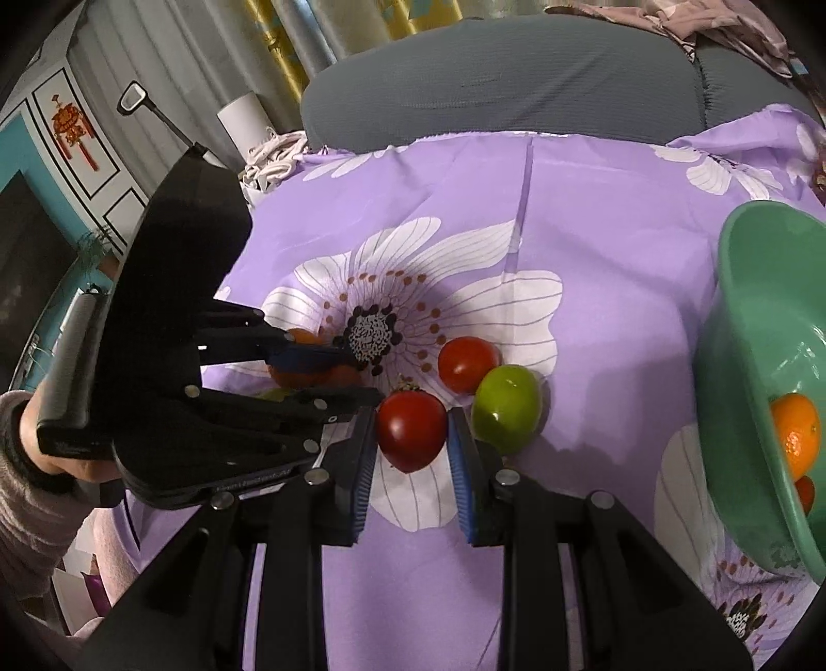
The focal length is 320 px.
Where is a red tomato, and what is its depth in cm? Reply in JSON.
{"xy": [411, 420], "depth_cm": 10.7}
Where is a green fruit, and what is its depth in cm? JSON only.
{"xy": [506, 413], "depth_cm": 12.9}
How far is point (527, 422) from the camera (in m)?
0.129
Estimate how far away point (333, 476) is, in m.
0.078
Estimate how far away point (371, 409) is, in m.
0.115
